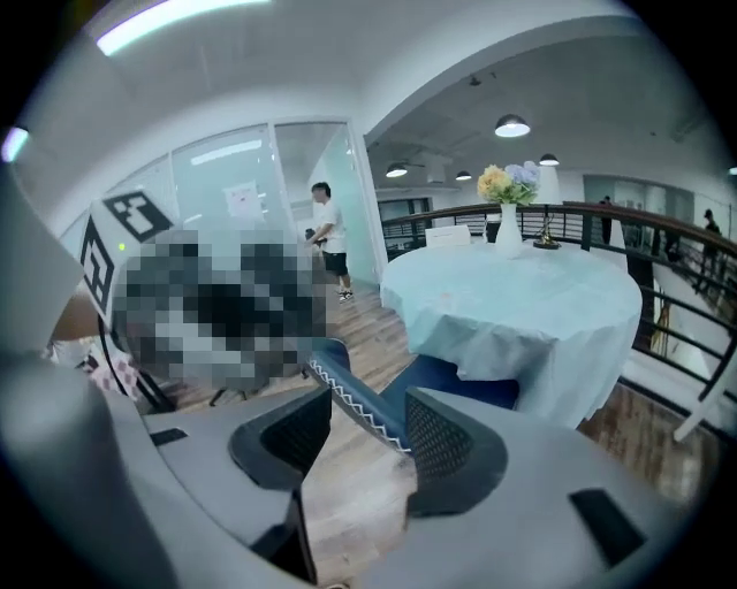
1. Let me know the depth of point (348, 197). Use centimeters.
218.2 centimeters
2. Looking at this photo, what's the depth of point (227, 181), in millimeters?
1221 millimeters
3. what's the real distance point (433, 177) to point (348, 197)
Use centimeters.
335.3 centimeters
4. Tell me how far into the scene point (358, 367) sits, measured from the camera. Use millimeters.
1262 millimeters
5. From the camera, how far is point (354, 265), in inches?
112.2 inches
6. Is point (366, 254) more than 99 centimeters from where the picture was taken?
yep
